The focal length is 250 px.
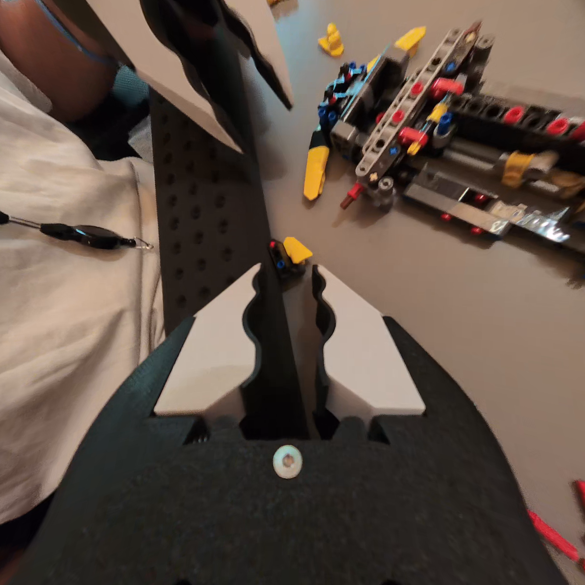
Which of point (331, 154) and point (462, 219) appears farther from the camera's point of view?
point (331, 154)

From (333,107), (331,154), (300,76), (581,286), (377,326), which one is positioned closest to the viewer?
(377,326)

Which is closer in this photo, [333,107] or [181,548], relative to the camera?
[181,548]

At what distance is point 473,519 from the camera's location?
42 millimetres

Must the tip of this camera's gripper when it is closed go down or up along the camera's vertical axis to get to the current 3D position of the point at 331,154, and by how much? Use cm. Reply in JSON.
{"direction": "up", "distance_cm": 8.2}

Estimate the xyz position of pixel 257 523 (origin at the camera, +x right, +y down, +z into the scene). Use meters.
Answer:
(-0.006, 0.039, 0.042)

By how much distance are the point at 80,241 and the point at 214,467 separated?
220 mm

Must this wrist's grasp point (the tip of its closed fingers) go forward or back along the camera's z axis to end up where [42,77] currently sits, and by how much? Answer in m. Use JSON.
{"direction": "forward", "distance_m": 0.124}

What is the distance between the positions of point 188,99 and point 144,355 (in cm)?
19.6

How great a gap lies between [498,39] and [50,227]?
0.32 m

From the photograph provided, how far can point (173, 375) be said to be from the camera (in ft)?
0.23

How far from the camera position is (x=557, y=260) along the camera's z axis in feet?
0.39

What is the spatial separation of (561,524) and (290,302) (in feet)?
0.53

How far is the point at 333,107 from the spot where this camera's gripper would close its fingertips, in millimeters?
104

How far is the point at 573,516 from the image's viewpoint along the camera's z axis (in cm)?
10.4

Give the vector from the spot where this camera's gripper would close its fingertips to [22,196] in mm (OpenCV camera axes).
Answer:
(-197, -55, 27)

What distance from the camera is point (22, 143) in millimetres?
197

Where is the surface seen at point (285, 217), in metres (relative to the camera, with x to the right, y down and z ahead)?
(-0.006, -0.055, 0.181)

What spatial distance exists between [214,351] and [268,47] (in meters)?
0.15

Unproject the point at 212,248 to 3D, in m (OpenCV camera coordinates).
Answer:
(-0.057, -0.031, 0.175)

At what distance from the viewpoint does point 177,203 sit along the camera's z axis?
0.646 feet

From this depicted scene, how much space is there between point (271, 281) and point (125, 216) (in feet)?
0.58

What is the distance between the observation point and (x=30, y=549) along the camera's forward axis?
0.04 metres

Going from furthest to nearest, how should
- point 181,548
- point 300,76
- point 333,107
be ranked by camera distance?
1. point 300,76
2. point 333,107
3. point 181,548

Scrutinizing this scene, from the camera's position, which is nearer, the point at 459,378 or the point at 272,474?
the point at 272,474

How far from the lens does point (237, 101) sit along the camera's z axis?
19.8cm

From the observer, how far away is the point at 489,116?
0.364 ft
